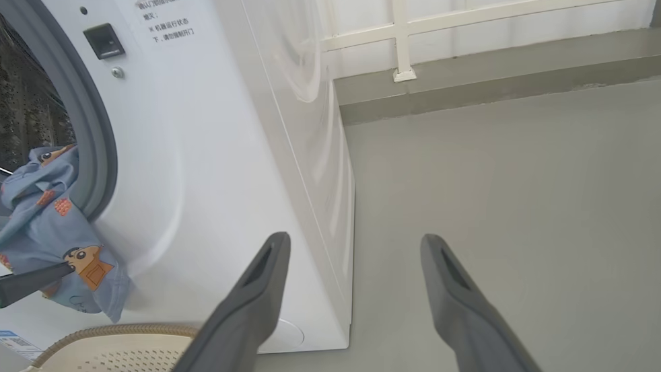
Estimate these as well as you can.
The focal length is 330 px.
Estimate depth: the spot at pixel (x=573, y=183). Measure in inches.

Around 22.9 in.

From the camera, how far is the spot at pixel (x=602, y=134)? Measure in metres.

About 0.661 m from the camera.

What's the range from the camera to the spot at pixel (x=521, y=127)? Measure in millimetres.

Roughly 747 mm from the viewpoint.

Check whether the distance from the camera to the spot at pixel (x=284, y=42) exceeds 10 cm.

Yep

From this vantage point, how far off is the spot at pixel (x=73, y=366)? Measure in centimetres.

43.7 cm.

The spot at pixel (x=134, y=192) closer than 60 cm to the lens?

Yep

